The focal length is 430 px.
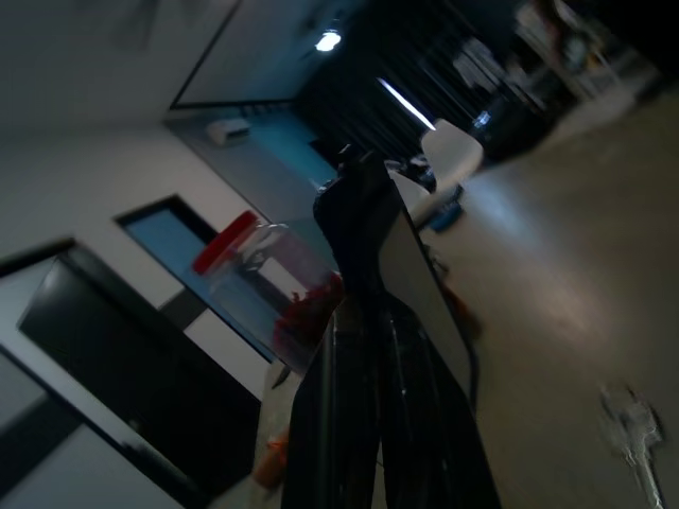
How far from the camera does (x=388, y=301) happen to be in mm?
98

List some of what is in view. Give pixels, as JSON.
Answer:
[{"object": "card holder", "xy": [408, 266]}, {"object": "jar", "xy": [266, 280]}]

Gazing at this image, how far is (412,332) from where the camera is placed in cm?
8.4

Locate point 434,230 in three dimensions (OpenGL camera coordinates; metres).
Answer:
(0.197, 0.056, -0.858)

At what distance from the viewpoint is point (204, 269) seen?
1.971 feet

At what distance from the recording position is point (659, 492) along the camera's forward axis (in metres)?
0.18

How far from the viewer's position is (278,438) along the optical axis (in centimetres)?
61.0

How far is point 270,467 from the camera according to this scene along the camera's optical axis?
0.57m

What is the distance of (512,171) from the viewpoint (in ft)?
2.49

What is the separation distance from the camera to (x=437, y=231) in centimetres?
83.2
